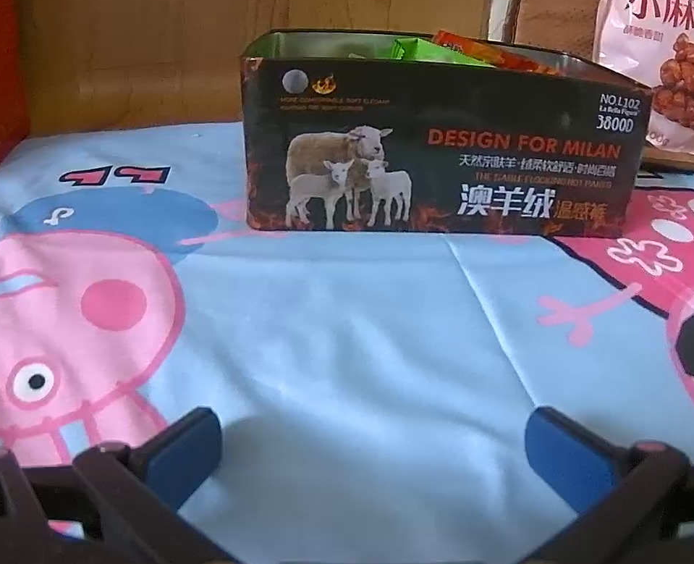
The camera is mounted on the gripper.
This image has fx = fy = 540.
> Give the 3D distance separating pixel column 68, row 205 and pixel column 302, row 333. Reply in plain English.
Approximately 6.8 in.
> Give the 3D distance separating pixel column 296, row 297 and pixel column 387, row 208. Reply in plain English.
Approximately 2.7 in.
> Give the 3D distance separating pixel column 265, row 180 and pixel column 504, row 77. Reply in plain English.
Approximately 4.6 in.
> How far away from the viewer does pixel column 265, row 180 sit? Reply in plain English.
About 9.5 in from the camera.
> How far is pixel column 68, row 205 from where the picture was taken? Reply in plain English.
10.7 in.
